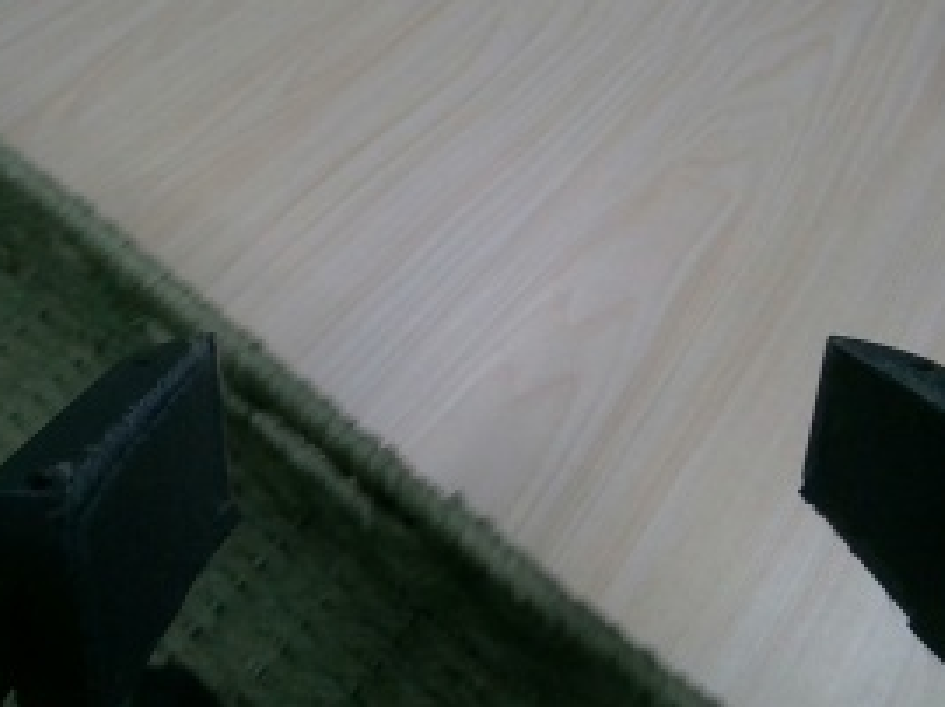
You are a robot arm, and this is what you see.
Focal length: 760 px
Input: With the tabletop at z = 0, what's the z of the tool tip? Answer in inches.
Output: 5.6
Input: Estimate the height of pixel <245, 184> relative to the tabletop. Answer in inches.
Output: 0.0
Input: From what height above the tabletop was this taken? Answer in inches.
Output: 9.6
